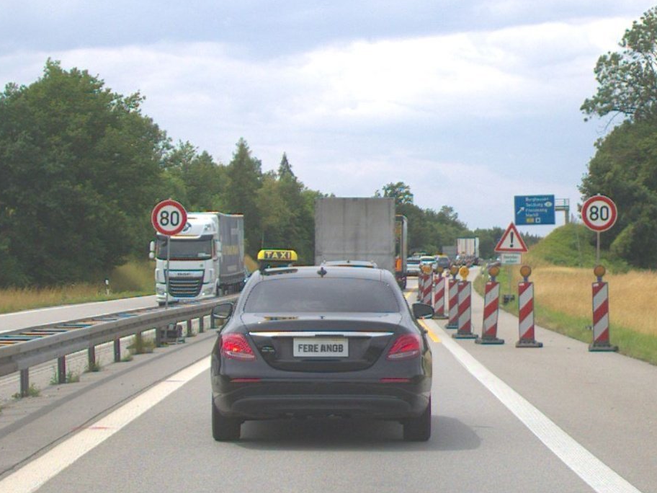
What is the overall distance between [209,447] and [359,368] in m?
1.40

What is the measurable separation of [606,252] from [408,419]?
32795 millimetres

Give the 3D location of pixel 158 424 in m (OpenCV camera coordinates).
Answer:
(-1.51, 1.58, 21.98)

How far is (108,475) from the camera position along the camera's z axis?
16993mm

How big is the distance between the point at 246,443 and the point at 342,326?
4.73 ft

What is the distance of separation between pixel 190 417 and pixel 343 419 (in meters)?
3.56

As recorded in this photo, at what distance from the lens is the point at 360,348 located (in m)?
19.0

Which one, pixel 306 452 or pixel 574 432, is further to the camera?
pixel 574 432

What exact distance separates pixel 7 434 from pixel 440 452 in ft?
14.6

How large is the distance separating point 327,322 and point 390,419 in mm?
918

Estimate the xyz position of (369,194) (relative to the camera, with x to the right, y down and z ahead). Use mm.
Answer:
(1287, -1641, 78117)

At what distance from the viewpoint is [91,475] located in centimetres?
1693

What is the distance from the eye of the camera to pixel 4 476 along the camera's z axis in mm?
16905

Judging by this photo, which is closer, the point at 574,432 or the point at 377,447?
the point at 377,447

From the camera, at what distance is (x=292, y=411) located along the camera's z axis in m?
18.9

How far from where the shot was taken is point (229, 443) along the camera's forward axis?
19896 mm

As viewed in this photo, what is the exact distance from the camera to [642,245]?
51.5 meters

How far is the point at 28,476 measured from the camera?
666 inches

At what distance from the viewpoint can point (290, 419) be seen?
1913 centimetres

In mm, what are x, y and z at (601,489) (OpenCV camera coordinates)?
(1801, 1585, 16211)
